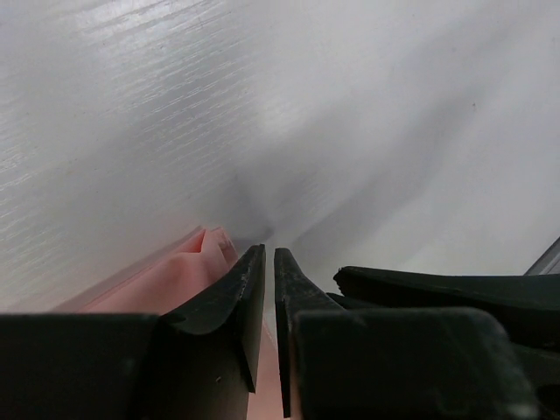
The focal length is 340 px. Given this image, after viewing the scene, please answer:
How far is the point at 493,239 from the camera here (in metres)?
0.30

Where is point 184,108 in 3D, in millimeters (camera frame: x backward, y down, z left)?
(-120, -37, 35)

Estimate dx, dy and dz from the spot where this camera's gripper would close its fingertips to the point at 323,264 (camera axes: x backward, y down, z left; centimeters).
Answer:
(-3.9, 1.1, -2.8)

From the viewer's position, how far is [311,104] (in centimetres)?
14.8

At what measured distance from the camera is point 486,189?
263mm

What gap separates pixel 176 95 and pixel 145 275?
68 millimetres

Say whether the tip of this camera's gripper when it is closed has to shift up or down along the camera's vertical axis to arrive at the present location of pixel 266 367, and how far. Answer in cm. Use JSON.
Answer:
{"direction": "down", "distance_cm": 6.9}

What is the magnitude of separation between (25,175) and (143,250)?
45 millimetres

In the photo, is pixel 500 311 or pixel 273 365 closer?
pixel 500 311

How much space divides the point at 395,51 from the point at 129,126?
0.414 feet

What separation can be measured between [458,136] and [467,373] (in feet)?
0.72

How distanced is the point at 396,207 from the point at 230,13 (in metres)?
0.14

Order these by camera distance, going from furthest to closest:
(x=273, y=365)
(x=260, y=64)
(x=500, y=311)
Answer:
(x=273, y=365) > (x=260, y=64) > (x=500, y=311)

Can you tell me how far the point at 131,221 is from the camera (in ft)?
0.41

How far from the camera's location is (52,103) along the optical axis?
0.327ft

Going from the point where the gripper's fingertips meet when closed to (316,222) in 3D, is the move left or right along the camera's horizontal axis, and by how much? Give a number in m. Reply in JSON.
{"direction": "right", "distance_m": 0.023}

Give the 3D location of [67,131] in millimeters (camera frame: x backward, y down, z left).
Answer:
(-104, -26, 66)

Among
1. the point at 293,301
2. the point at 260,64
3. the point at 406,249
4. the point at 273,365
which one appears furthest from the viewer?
the point at 406,249

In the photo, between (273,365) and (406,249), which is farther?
(406,249)

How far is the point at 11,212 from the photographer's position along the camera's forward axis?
0.340 feet

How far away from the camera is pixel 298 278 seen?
0.11m

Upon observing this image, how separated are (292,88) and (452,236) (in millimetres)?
186

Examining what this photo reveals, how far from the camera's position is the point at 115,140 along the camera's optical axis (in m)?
0.11

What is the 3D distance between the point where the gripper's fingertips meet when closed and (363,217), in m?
0.07

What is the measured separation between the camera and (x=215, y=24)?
0.12m

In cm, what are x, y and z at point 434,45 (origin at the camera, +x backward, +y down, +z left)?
(-17.6, -8.8, -7.9)

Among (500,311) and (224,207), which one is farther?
(224,207)
